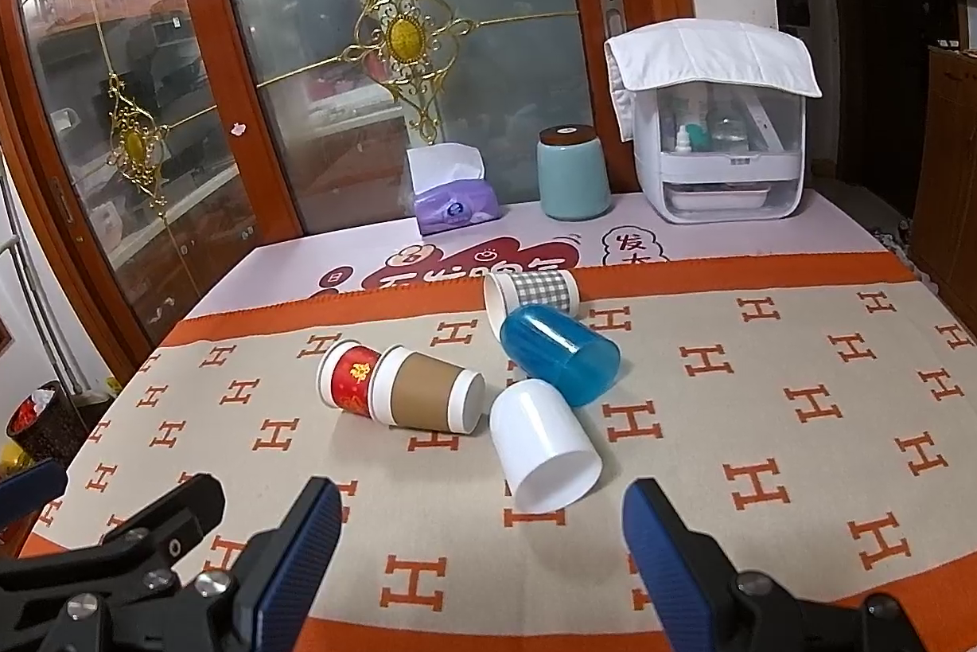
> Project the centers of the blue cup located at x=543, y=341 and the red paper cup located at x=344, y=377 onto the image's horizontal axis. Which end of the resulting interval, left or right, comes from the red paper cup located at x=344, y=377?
left
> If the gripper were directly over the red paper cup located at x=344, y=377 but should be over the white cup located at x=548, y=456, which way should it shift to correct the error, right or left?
right
